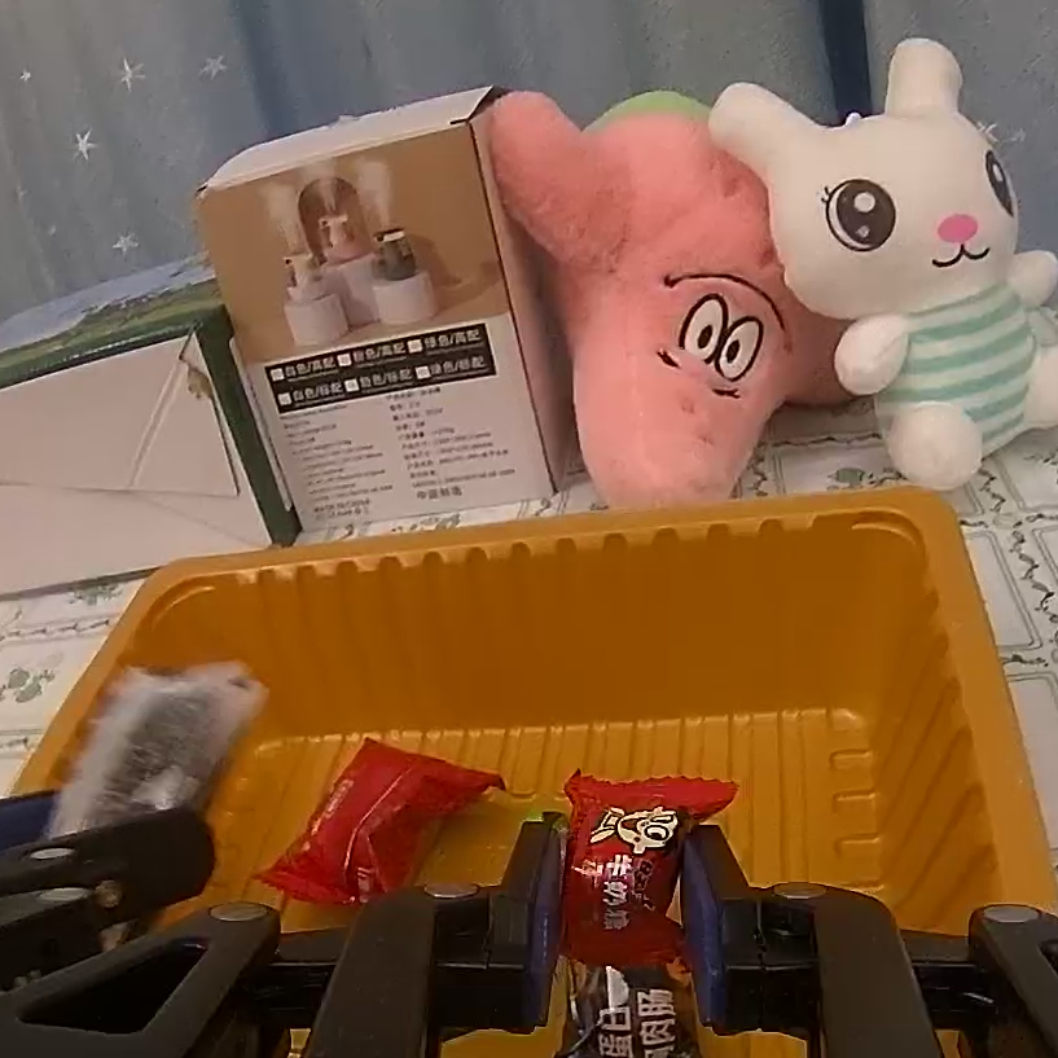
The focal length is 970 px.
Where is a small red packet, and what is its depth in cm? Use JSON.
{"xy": [359, 846], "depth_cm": 25.2}
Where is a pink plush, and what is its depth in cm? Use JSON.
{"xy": [689, 338], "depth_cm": 40.2}
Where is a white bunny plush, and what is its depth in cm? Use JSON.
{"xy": [891, 209], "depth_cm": 34.2}
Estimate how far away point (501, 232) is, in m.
0.387
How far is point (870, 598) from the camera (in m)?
0.275
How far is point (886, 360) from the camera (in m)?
0.368
